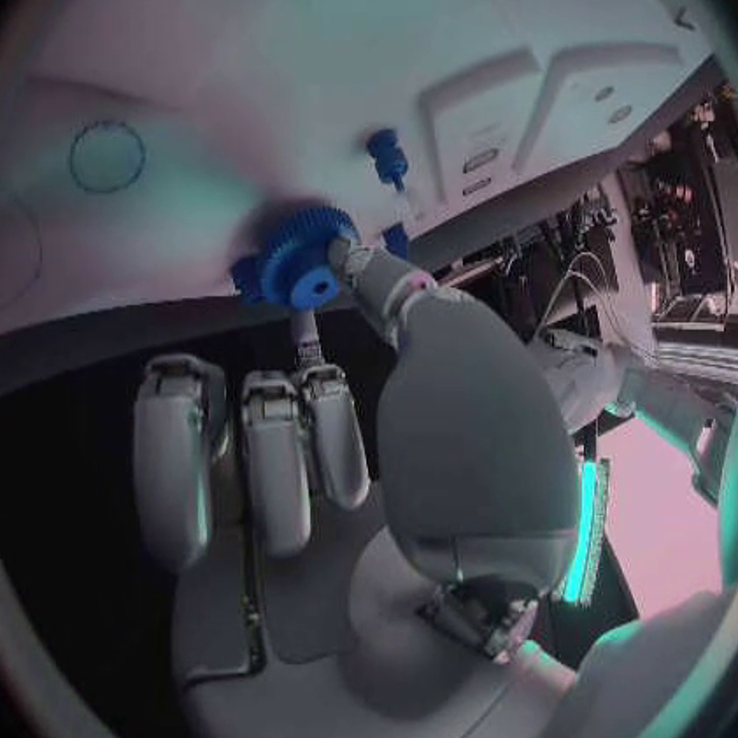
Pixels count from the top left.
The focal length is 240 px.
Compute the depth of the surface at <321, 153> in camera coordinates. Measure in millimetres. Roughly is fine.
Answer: 80 millimeters
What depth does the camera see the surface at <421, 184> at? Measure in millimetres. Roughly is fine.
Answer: 137 millimeters
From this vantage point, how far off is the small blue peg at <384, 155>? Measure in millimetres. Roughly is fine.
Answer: 85 millimeters
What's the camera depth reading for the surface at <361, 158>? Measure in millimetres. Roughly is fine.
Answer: 94 millimeters
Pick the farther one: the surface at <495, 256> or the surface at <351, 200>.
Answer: the surface at <495, 256>
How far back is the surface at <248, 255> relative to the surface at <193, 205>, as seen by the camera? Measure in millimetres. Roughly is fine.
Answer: 55 millimeters
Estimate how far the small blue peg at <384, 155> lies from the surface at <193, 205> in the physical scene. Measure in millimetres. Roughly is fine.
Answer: 81 millimeters
